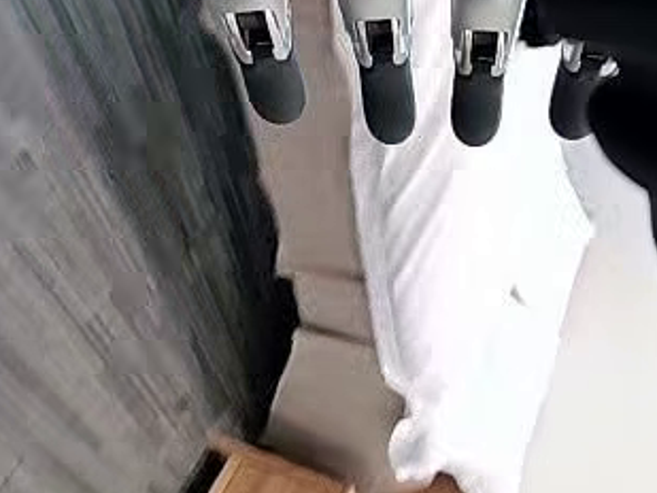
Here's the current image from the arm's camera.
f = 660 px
[request] how much further back is the spot at (271, 472) compared to the spot at (113, 45)
Give it in cm.
[reply] 46.8cm.
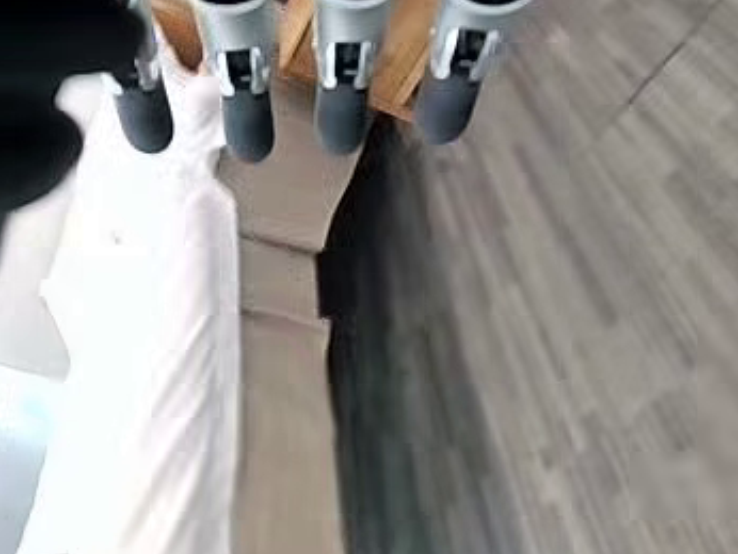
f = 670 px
[request] how much further back is the spot at (406, 371) compared to the spot at (165, 478)
Give it in cm.
[reply] 45.0cm.
